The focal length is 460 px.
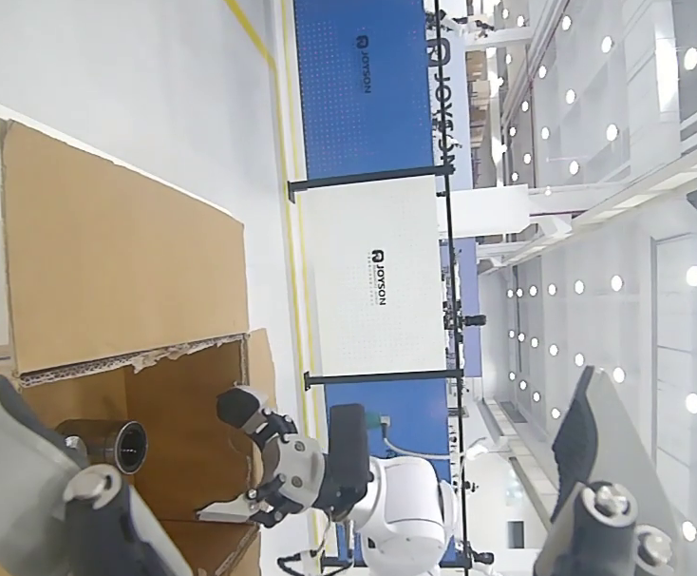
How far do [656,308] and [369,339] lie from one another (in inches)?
153.17

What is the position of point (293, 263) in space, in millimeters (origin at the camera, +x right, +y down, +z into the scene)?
(-384, -166, 3293)

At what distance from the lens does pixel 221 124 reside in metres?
2.354

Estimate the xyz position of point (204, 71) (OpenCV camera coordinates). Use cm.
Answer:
(-65.9, -98.6, 223.5)

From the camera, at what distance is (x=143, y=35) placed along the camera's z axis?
69.71 inches

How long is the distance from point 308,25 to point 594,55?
4.159m

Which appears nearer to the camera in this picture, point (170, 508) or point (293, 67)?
point (170, 508)

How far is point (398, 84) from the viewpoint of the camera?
3.184 m

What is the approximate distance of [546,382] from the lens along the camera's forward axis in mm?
6971

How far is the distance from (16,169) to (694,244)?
575.9 centimetres

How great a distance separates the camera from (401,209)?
3165 millimetres

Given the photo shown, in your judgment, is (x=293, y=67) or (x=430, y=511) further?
(x=293, y=67)

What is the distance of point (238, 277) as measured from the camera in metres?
0.458

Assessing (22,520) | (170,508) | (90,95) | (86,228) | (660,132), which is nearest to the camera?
(22,520)

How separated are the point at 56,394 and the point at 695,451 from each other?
5.877m

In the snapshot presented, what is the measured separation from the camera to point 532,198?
5591 millimetres

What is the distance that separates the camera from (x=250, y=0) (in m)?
2.898

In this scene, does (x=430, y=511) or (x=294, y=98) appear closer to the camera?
(x=430, y=511)

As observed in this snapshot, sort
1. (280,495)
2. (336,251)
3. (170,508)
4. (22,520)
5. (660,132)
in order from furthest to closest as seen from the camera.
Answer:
1. (660,132)
2. (336,251)
3. (170,508)
4. (280,495)
5. (22,520)

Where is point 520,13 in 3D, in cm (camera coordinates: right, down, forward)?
(237.8, -376.5, 660.9)

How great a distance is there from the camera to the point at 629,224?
5532 millimetres

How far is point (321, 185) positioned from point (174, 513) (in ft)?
9.729

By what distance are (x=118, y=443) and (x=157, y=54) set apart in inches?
72.39
